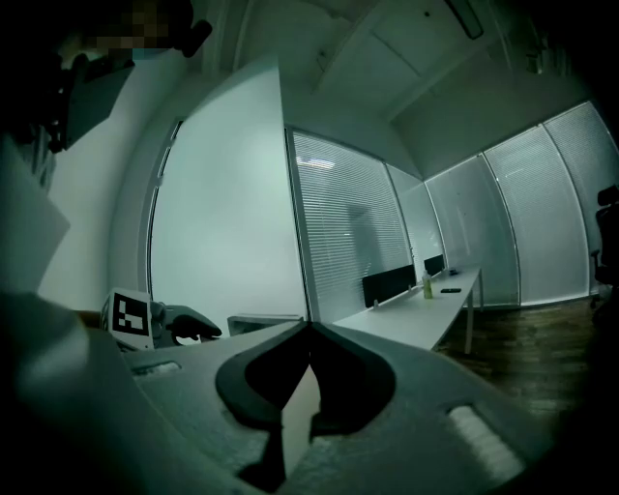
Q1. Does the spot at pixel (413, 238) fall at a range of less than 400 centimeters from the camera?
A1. yes

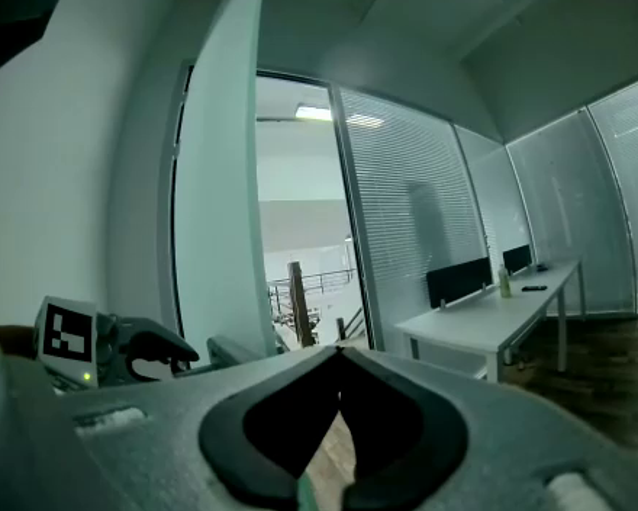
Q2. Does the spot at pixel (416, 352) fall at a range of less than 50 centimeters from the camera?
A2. no

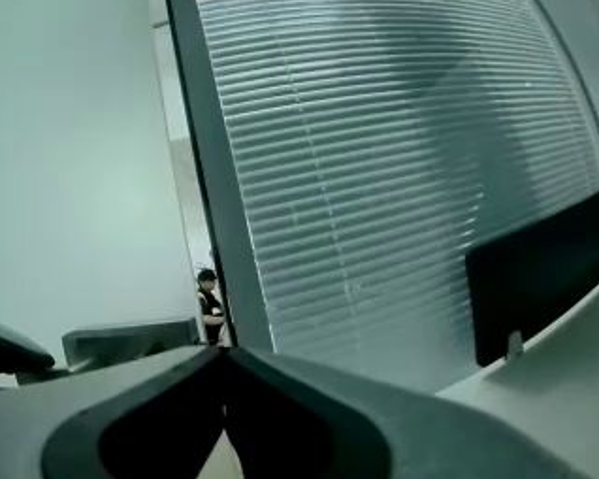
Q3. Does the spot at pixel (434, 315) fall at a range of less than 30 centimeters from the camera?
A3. no

